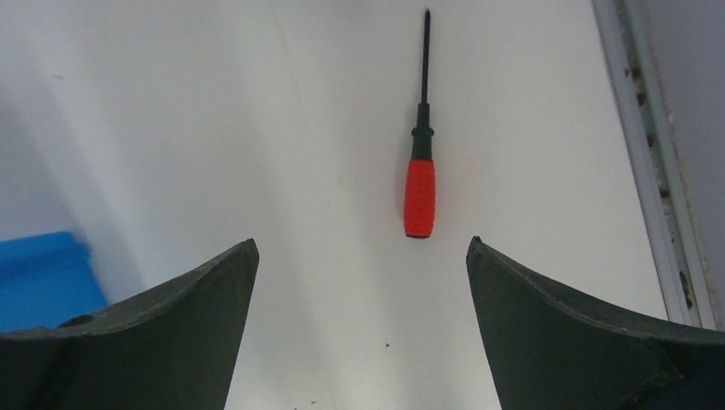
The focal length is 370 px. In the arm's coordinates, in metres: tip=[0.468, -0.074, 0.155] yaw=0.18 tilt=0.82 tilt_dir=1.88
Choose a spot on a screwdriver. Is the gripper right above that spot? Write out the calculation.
Screwdriver: at (419, 204)
Where the gripper would land: (387, 213)
Error right in the picture ≈ 0.025 m
Error up in the picture ≈ 0.009 m
Picture right, in the arm's axes = (cos(yaw), sin(yaw)) = (cos(0.18), sin(0.18)) = (0.984, 0.179)
Picture up, in the arm's axes = (-sin(yaw), cos(yaw)) = (-0.179, 0.984)
Move = error right × picture right + error up × picture up = 0.025 × (0.984, 0.179) + 0.009 × (-0.179, 0.984) = (0.023, 0.013) m
New position = tip + move = (0.468, -0.074) + (0.023, 0.013) = (0.491, -0.061) m
Length of the move = √(0.023² + 0.013²) = 0.026 m
Lined up (within 0.02 m)? 0.026 ≥ 0.02, so no
